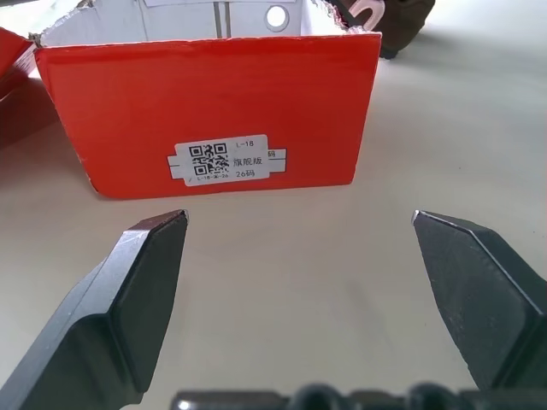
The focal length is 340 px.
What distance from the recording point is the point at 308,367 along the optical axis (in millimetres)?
116

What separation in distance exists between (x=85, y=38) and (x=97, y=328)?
0.555 ft

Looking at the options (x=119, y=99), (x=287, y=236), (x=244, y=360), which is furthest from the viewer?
(x=287, y=236)

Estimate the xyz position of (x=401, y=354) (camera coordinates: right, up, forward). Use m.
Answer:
(0.045, -0.053, 0.118)

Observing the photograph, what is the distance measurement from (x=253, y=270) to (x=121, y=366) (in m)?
0.084

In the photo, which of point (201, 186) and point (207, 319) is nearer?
point (207, 319)

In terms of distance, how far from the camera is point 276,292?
139mm

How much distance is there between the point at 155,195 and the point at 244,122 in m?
0.062

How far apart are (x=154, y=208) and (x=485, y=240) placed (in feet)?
0.478

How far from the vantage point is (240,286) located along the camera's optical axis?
0.141 meters

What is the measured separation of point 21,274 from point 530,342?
7.06 inches

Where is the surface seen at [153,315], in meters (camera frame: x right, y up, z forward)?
(-0.027, -0.024, 0.075)

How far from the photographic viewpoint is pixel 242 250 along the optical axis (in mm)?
156

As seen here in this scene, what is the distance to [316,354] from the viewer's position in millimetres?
119

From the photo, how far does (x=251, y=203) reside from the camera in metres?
0.177

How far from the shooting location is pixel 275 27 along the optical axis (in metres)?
0.262

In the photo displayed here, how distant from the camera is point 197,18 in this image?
0.252 metres

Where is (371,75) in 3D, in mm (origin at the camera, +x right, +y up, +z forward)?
(41, 55, 142)

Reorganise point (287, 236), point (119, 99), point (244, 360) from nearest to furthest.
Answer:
point (244, 360), point (119, 99), point (287, 236)

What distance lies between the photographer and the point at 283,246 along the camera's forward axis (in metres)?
0.158

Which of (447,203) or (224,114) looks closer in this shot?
(224,114)

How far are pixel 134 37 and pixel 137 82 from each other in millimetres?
135

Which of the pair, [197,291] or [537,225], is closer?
[197,291]
